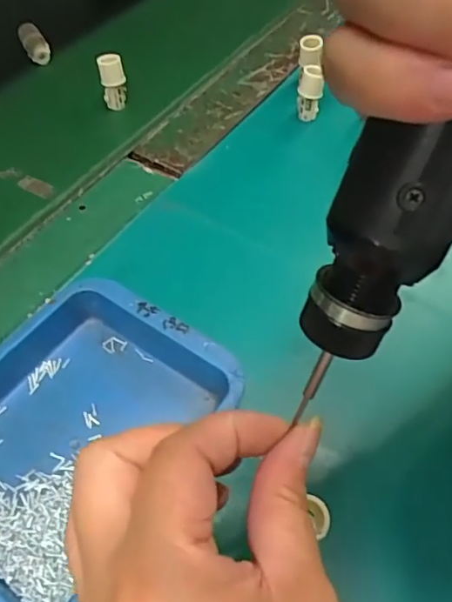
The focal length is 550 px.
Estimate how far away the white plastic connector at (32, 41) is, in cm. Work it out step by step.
Edges: (23, 23), (46, 65)
Real span ~ 4.4 cm
Span in the image = sqrt((46 - 23)**2 + (65 - 23)**2) = 48 px
Depth = focal length * real span / span in the image = 550 * 4.4 / 48 = 50.4 cm
